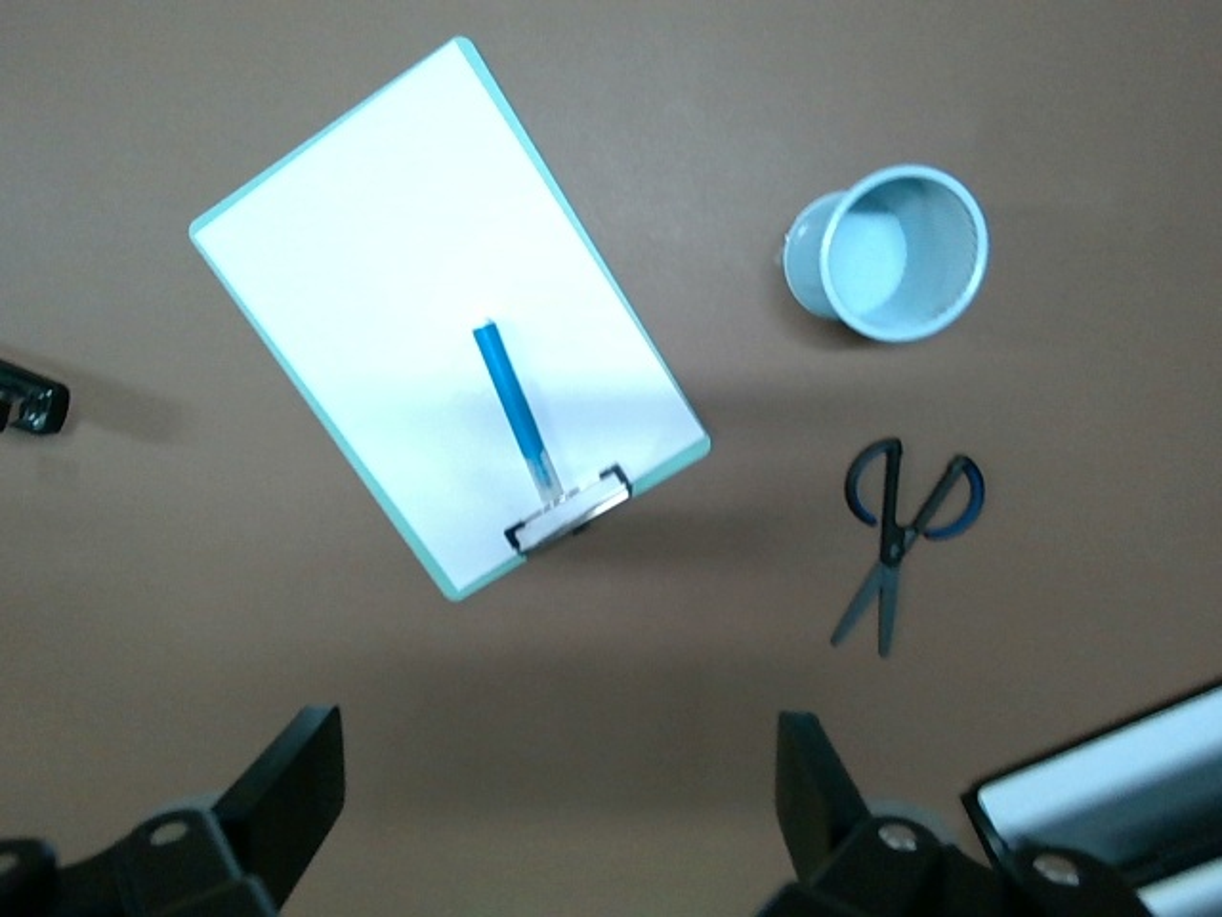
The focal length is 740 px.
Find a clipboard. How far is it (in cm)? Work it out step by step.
Position in the image: (417, 224)
Endpoints: (322, 425), (589, 239)
Apparent span = √((589 − 322)² + (425 − 239)²) = 325 px
Real span ≈ 22.3 cm
Depth = focal length × real span ÷ apparent span = 740 × 22.3 ÷ 325 = 50.8 cm
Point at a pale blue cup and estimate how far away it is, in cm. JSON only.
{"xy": [884, 256], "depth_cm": 48.3}
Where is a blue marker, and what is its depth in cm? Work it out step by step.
Position in the image: (489, 342)
Endpoints: (483, 326), (554, 502)
Apparent span = √((554 − 483)² + (502 − 326)²) = 190 px
Real span ≈ 13.0 cm
Depth = focal length × real span ÷ apparent span = 740 × 13.0 ÷ 190 = 50.6 cm
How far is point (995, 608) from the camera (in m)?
0.54
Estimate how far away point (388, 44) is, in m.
0.46
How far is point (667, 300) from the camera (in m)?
0.49
